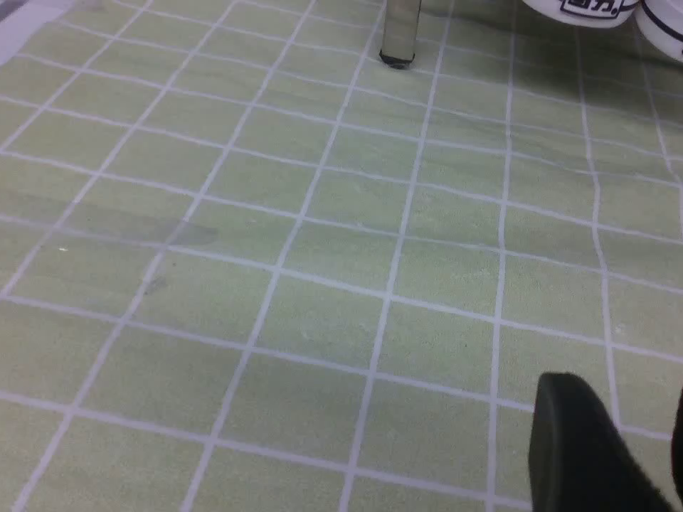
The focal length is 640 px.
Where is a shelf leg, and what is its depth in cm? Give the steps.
Pixel: (400, 29)
Edges: (382, 31), (416, 35)
Size in the image = sqrt((416 - 382)^2 + (35 - 31)^2) = 34 px
True size: about 2.1 cm
Distance = focal length * true size / size in the image = 640 * 2.1 / 34 = 39.5 cm
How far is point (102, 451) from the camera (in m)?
0.213
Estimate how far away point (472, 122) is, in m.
0.377
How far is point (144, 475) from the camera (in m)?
0.209
